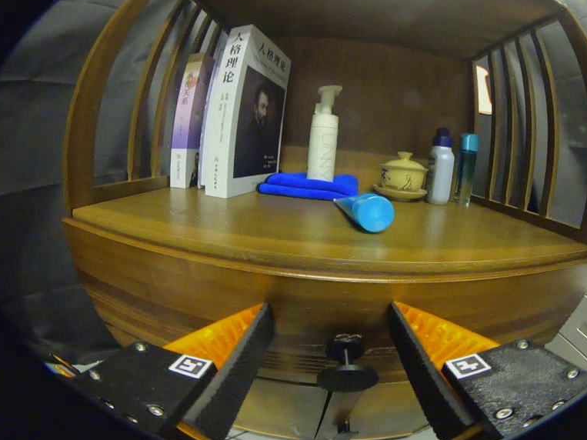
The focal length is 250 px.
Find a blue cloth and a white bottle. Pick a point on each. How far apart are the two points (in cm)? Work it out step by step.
Blue cloth: pixel (284, 184), depth ≈ 34.2 cm
White bottle: pixel (321, 151), depth ≈ 37.6 cm
Gap across the image ≈ 7.9 cm
Depth gap = 37.6 − 34.2 = 3.4 cm
Total distance = √(gap across the image² + depth gap²) = √(7.9² + 3.4²) = 8.6 cm
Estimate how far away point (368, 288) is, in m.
0.139
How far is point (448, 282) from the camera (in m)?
0.140
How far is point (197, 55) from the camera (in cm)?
27.7
